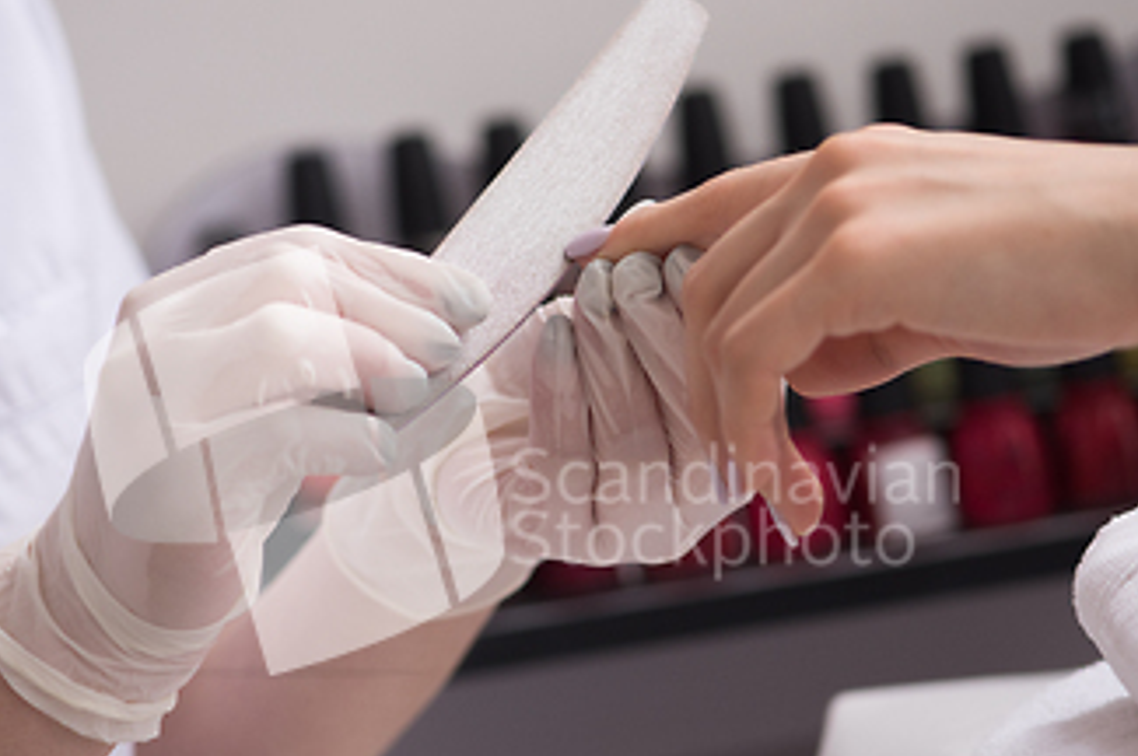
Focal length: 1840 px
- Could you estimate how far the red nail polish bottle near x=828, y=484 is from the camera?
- 346 millimeters
